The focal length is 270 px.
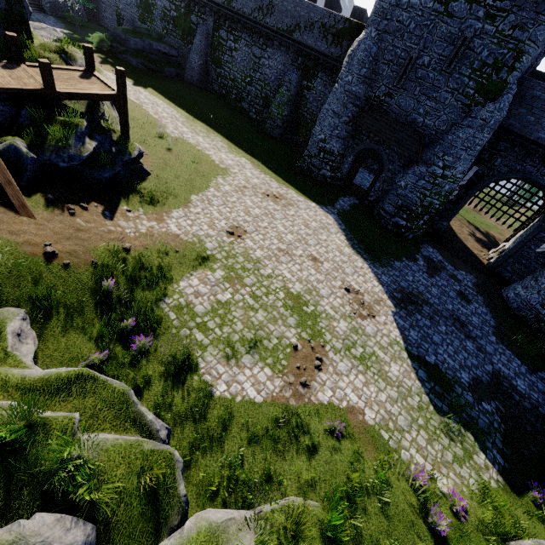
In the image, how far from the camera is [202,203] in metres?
15.9

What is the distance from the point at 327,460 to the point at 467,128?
66.3ft

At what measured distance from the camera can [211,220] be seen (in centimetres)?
1508

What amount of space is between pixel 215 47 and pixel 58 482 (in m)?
38.3

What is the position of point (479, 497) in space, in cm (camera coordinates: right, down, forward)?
(666, 726, 879)

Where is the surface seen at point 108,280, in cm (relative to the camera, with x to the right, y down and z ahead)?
(-573, 28, 952)

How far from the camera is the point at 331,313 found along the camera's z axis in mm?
12883

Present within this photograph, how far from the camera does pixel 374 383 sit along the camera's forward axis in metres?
10.9

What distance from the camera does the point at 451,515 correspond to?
26.7 ft

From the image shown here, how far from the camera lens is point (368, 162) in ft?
96.5

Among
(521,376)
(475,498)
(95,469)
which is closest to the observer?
(95,469)

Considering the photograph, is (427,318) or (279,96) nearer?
(427,318)

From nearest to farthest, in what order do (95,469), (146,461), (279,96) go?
(95,469) < (146,461) < (279,96)

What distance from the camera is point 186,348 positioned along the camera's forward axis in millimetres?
9328

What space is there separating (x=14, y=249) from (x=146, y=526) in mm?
8597

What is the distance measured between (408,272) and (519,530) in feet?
41.8

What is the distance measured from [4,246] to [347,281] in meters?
14.0

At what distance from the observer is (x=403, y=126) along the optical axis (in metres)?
19.1

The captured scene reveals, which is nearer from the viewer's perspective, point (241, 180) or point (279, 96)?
point (241, 180)

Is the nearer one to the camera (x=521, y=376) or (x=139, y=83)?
(x=521, y=376)

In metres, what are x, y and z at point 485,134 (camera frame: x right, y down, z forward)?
(13.30, -8.62, 16.98)

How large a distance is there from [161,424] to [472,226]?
33.1 m

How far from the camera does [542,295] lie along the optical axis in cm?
1756
